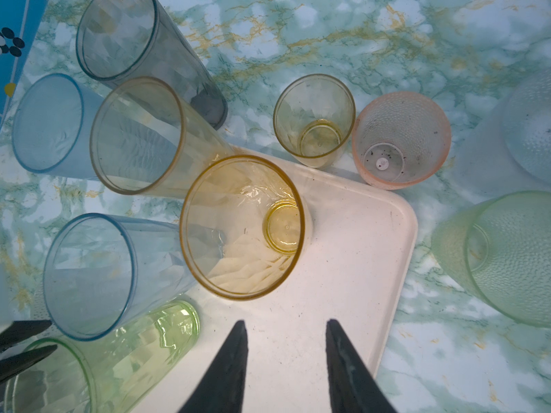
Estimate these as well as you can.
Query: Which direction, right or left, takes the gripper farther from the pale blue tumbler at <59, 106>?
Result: right
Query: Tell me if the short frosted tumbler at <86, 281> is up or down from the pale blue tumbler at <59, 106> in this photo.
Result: down
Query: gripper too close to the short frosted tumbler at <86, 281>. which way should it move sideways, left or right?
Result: right
